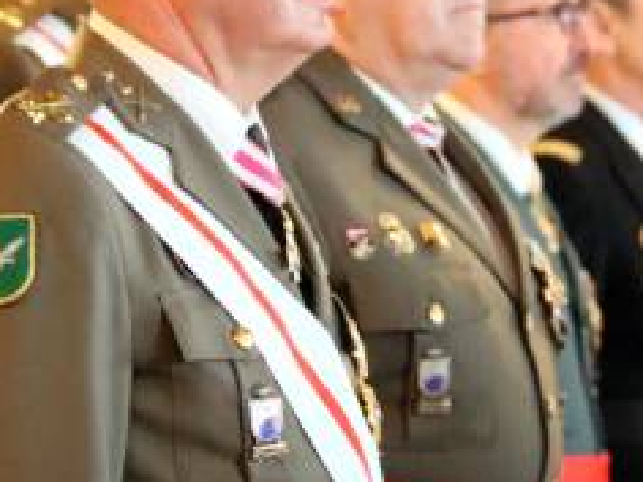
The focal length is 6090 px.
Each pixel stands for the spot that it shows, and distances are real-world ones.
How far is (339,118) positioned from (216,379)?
1.56 meters

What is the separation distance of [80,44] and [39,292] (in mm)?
474

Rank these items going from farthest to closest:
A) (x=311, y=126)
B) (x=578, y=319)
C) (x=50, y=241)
1. (x=578, y=319)
2. (x=311, y=126)
3. (x=50, y=241)

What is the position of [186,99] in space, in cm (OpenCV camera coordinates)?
(-11, -11, 485)

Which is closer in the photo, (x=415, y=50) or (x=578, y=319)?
(x=415, y=50)

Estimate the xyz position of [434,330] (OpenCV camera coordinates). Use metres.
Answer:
(0.11, 0.09, 6.06)

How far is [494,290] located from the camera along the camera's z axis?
623 cm

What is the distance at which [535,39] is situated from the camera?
24.3 feet

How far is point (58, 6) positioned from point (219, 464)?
2.78 metres

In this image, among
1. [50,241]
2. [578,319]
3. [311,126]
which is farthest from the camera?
[578,319]

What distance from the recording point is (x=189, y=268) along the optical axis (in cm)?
467

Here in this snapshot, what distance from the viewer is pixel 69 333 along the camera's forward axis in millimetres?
4467

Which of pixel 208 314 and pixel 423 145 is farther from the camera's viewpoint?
pixel 423 145

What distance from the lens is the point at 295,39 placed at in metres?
4.87

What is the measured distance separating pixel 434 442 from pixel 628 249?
74.6 inches

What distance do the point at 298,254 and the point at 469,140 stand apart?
2263mm

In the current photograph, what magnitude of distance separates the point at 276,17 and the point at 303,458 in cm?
36

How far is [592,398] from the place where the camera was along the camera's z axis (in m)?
7.35

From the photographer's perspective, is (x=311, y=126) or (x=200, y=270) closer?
(x=200, y=270)

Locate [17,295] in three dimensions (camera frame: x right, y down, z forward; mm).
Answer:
(-223, 40, 4474)

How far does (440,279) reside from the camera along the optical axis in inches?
240

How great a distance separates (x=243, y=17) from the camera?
485 cm

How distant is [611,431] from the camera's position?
26.0 ft
